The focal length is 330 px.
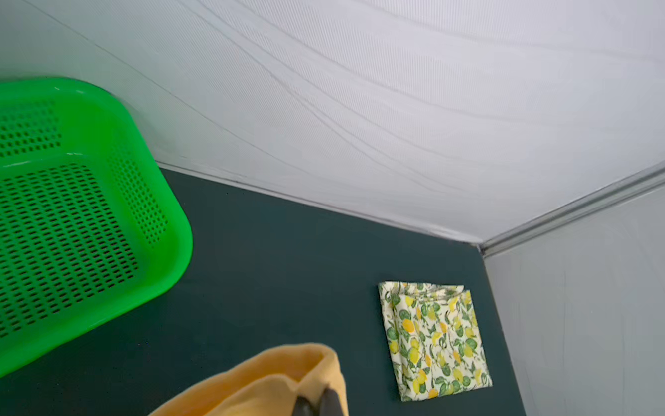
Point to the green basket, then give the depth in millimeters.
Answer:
(180, 246), 371 millimeters

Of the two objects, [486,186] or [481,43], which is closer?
[481,43]

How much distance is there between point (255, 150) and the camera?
505mm

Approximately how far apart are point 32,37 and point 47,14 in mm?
39

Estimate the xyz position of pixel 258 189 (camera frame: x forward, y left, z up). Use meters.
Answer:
(0.579, 0.131, 0.029)

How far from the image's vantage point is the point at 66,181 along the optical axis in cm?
42.2

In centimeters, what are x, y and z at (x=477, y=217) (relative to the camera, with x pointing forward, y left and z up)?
(72.9, -30.4, -2.0)

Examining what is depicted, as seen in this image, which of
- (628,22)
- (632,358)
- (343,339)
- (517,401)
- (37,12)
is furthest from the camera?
(517,401)

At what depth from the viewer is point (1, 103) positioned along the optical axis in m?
0.335

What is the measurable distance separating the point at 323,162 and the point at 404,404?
0.389m

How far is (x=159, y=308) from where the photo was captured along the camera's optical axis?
41.9 centimetres

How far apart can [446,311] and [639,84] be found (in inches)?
16.37

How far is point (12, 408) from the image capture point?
1.017 ft

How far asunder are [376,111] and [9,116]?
0.429 m

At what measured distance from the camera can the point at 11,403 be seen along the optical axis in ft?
1.020

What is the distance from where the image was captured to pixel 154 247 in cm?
41.7

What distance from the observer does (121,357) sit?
1.229 feet

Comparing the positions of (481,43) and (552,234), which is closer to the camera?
(481,43)
